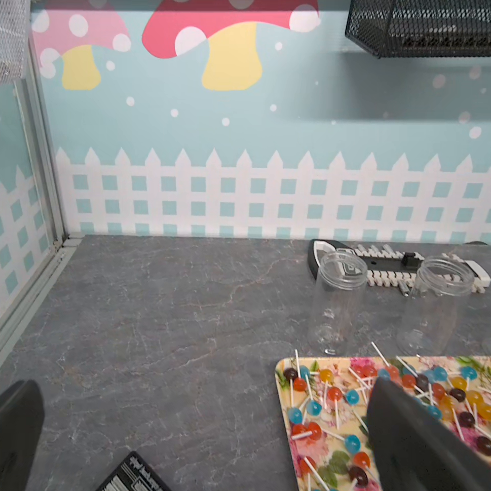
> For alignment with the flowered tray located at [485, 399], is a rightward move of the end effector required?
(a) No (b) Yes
(b)
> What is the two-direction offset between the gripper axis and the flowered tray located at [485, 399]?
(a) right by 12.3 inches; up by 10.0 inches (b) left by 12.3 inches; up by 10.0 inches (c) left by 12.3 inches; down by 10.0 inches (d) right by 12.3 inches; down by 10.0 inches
(d)
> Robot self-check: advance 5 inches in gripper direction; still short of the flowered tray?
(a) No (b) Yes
(b)
